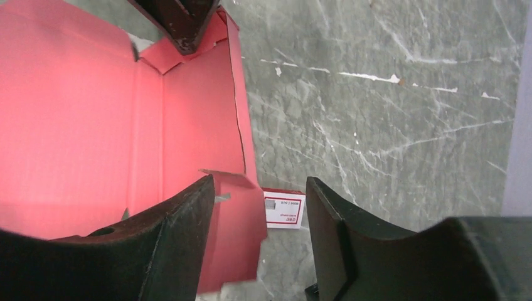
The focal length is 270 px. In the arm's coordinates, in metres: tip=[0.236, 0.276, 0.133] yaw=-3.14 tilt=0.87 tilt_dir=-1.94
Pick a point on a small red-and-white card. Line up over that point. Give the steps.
Small red-and-white card: pixel (283, 200)
Spot straight below the gripper: (260, 183)
Error right in the picture ≈ 0.066 m
Error up in the picture ≈ -0.045 m
Picture right, in the arm's axes = (cos(yaw), sin(yaw)) = (cos(-3.14), sin(-3.14)) = (-1.000, -0.002)
Picture up, in the arm's axes = (-sin(yaw), cos(yaw)) = (0.002, -1.000)
Move = error right × picture right + error up × picture up = 0.066 × (-1.000, -0.002) + (-0.045) × (0.002, -1.000) = (-0.066, 0.045) m
New position = tip + move = (0.236, 0.276) + (-0.066, 0.045) = (0.170, 0.321) m
Length of the move = √((-0.066)² + 0.045²) = 0.080 m
Lined up to begin with (within 0.02 m)? 0.080 ≥ 0.02, so no
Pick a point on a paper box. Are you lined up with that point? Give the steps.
Paper box: pixel (120, 121)
Spot straight below the gripper: (260, 183)
Error right in the picture ≈ -0.075 m
Error up in the picture ≈ 0.034 m
Picture right, in the arm's axes = (cos(yaw), sin(yaw)) = (cos(-3.14), sin(-3.14)) = (-1.000, -0.002)
Picture up, in the arm's axes = (-sin(yaw), cos(yaw)) = (0.002, -1.000)
Move = error right × picture right + error up × picture up = -0.075 × (-1.000, -0.002) + 0.034 × (0.002, -1.000) = (0.075, -0.034) m
New position = tip + move = (0.236, 0.276) + (0.075, -0.034) = (0.311, 0.242) m
Length of the move = √(0.075² + (-0.034)²) = 0.082 m
Lined up (within 0.02 m)? 0.082 ≥ 0.02, so no
